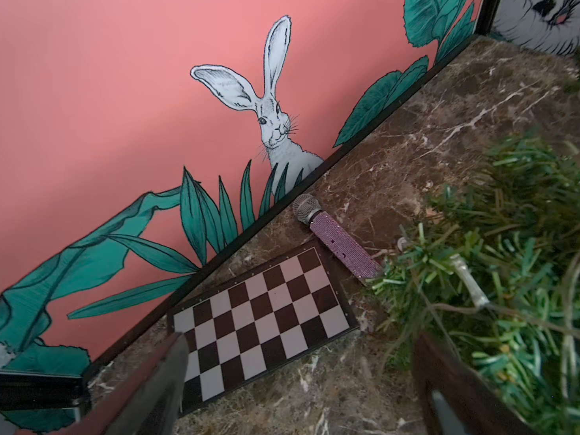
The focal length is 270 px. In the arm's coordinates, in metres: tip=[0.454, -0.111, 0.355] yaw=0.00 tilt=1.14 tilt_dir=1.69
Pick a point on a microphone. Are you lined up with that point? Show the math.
Microphone: at (343, 245)
Where the gripper would land if lowered straight down: (360, 395)
Offset right in the picture ~ 0.001 m
Offset up in the picture ~ 0.185 m
Picture right, in the arm's axes = (cos(yaw), sin(yaw)) = (cos(0.00), sin(0.00)) = (1.000, 0.000)
Picture up, in the arm's axes = (-sin(yaw), cos(yaw)) = (0.000, 1.000)
Move = offset right * picture right + offset up * picture up = 0.001 * (1.000, 0.000) + 0.185 * (0.000, 1.000) = (0.001, 0.185) m
Target = tip + move = (0.454, -0.111) + (0.001, 0.185) = (0.455, 0.074) m
Length of the move = sqrt(0.001**2 + 0.185**2) = 0.185 m
Lined up (within 0.02 m)? 0.185 >= 0.02, so no
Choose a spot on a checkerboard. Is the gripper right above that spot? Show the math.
Checkerboard: at (254, 324)
Where the gripper would land if lowered straight down: (360, 395)
Offset right in the picture ~ -0.146 m
Offset up in the picture ~ 0.084 m
Picture right, in the arm's axes = (cos(yaw), sin(yaw)) = (cos(0.00), sin(0.00)) = (1.000, 0.000)
Picture up, in the arm's axes = (-sin(yaw), cos(yaw)) = (0.000, 1.000)
Move = offset right * picture right + offset up * picture up = -0.146 * (1.000, 0.000) + 0.084 * (0.000, 1.000) = (-0.146, 0.084) m
Target = tip + move = (0.454, -0.111) + (-0.146, 0.084) = (0.308, -0.027) m
Length of the move = sqrt((-0.146)**2 + 0.084**2) = 0.168 m
Lined up (within 0.02 m)? 0.168 >= 0.02, so no
